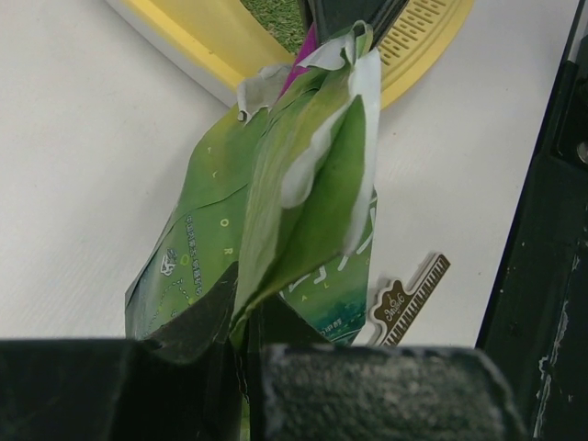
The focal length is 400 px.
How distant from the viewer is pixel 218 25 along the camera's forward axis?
293 mm

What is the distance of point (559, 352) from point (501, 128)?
0.24 meters

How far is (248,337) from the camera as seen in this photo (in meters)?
0.09

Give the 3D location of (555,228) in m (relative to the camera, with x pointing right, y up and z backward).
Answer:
(0.267, -0.008, -0.426)

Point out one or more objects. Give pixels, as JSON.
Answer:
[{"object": "clean litter", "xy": [278, 10]}]

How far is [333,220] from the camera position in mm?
71

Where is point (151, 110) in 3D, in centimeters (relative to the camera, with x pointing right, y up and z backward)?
(-13.7, 10.5, -37.4)

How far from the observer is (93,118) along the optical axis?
35.9 centimetres

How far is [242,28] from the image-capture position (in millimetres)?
289

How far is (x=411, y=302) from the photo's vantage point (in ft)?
1.19

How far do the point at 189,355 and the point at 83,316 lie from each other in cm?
29.2

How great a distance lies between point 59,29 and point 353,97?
1.402 ft

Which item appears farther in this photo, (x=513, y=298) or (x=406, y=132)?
(x=406, y=132)

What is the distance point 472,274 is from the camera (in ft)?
1.29

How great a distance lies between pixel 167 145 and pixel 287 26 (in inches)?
6.97

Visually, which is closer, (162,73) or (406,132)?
(162,73)

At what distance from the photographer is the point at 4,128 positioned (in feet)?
1.11

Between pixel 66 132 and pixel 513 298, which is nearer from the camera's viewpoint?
pixel 66 132
